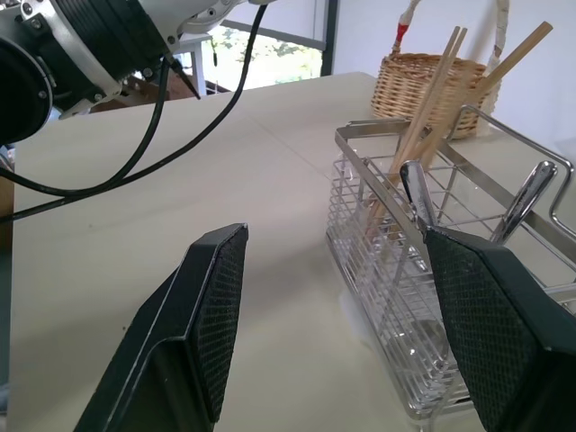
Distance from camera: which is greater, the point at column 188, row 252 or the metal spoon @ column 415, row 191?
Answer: The metal spoon @ column 415, row 191, by depth.
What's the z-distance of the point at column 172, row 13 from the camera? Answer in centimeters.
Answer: Around 20.3cm.
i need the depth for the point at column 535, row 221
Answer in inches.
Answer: Roughly 8.6in.
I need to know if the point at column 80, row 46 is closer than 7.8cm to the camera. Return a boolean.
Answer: false
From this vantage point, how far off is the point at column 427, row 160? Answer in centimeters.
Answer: Estimated at 29.2cm.
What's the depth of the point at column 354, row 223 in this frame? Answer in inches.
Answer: It's roughly 13.0in from the lens.
